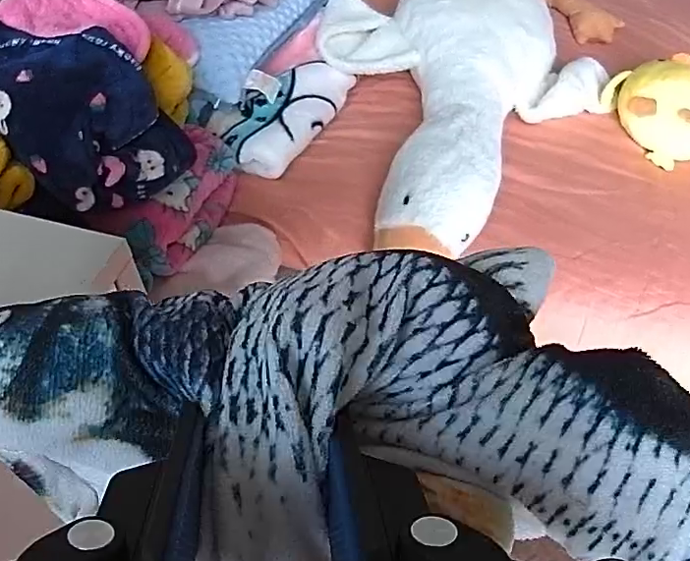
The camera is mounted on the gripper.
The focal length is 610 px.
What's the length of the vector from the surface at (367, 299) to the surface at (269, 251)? roughly 62 cm
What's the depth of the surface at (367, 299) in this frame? roughly 12 cm
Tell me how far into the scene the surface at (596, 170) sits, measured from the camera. roughly 82 cm
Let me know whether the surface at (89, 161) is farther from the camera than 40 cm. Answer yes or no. yes
